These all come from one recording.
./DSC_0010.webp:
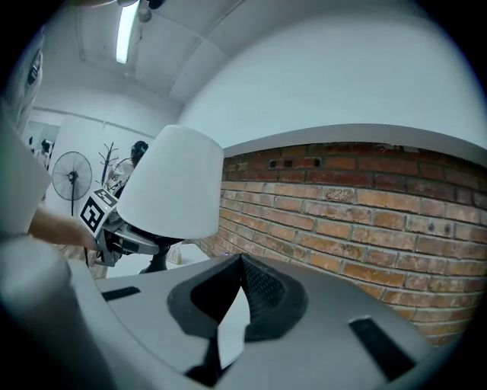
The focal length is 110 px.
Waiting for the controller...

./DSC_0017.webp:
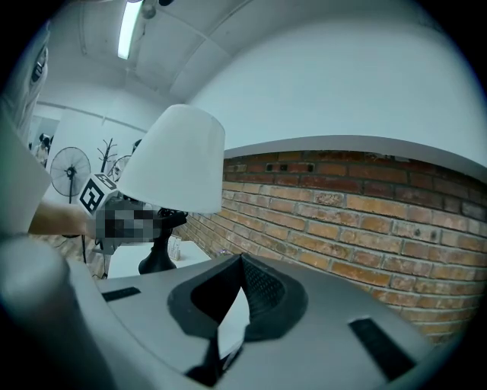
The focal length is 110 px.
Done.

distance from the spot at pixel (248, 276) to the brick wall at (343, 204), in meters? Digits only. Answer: 0.421
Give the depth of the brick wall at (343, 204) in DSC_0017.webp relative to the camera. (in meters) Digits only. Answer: 0.327
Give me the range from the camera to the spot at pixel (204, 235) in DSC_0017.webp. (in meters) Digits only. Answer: 0.830
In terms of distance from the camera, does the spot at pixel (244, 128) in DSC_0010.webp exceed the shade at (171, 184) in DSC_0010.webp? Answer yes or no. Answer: yes
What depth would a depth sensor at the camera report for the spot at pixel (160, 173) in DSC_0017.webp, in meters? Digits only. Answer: 0.130
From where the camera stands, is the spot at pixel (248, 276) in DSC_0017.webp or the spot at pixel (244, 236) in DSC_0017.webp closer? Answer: spot at pixel (248, 276) in DSC_0017.webp
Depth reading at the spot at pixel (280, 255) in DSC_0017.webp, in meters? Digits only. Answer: 0.445
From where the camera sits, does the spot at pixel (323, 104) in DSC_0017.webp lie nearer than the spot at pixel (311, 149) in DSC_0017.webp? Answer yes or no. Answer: yes
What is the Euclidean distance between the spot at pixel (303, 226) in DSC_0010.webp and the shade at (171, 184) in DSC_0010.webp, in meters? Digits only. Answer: 0.423
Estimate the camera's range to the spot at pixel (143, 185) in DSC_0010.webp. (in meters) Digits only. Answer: 0.135
